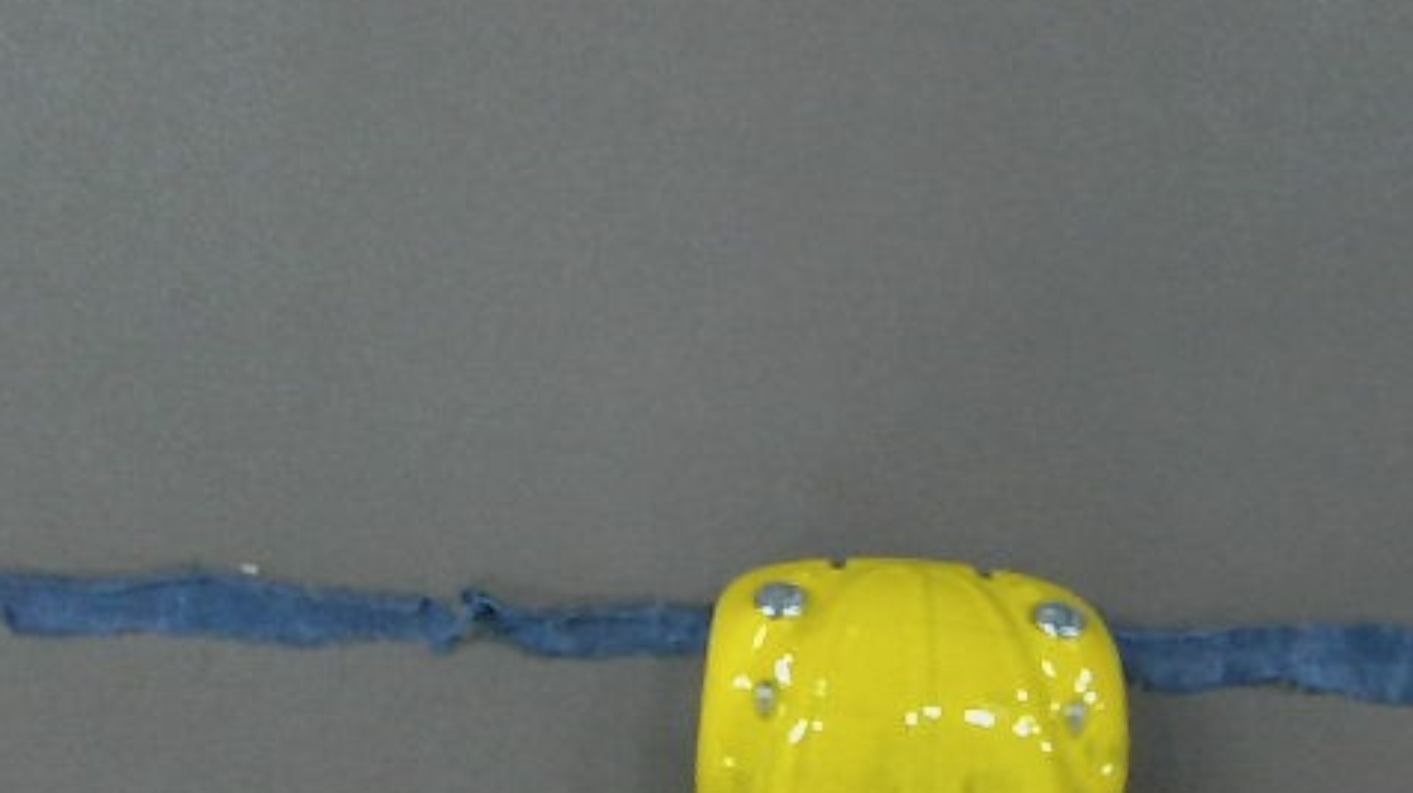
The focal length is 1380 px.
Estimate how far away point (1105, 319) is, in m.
0.181
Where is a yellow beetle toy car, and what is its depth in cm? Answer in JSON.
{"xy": [912, 720], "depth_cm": 14.2}
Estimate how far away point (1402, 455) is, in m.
0.179
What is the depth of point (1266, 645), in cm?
17.6
